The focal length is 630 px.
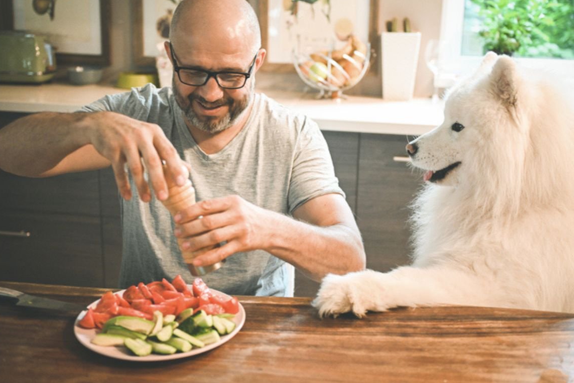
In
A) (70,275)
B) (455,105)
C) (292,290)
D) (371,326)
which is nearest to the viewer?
(371,326)

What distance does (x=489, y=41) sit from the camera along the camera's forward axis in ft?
8.77

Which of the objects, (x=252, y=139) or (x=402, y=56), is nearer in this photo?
(x=252, y=139)

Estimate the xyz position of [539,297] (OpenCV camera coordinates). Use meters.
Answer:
(0.51, 0.21, 1.27)

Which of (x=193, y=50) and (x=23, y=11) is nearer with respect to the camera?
(x=193, y=50)

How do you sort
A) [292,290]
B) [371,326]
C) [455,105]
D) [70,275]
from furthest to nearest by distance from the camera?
[70,275], [292,290], [455,105], [371,326]

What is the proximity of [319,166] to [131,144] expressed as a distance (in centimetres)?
68

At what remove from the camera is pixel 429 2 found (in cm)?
274

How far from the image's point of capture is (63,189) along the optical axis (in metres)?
2.53

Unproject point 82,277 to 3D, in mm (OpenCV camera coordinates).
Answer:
(-847, 356, 2612)

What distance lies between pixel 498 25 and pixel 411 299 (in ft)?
6.17

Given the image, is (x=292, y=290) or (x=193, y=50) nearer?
(x=193, y=50)

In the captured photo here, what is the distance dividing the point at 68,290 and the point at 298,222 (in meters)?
0.47

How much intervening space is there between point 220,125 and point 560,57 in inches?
77.9

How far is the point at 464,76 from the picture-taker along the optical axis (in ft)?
4.86

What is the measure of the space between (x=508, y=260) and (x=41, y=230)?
6.50ft

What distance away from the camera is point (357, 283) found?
1140 millimetres

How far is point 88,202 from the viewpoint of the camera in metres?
2.52

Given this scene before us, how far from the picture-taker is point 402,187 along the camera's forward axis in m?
2.34

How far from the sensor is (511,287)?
127 cm

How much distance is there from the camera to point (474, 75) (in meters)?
1.44

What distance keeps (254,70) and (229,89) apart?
0.36ft

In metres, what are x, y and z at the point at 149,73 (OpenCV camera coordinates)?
(-0.64, -0.55, 2.94)
